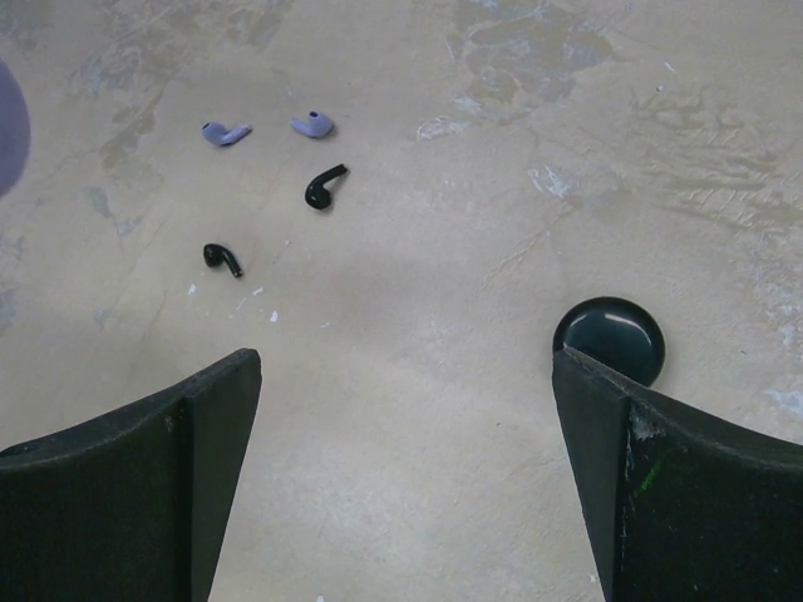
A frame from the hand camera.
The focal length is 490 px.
**If I wanted my jaws lined up with the black earbud seen at (216,253), how far would I slide sideways? A rough figure will do.**
left 13 cm

**Please check if the fingers are aligned to the lavender earbud seen at (319,124) within 3 cm. (yes/no)**
no

**What's the forward offset of the lavender earbud seen at (319,124) from the fingertips along the tool axis? A rough figure will do.**
20 cm

**In the direction the gripper is pointing, how far off is the black earbud seen at (216,253)? A rough figure will do.**
15 cm

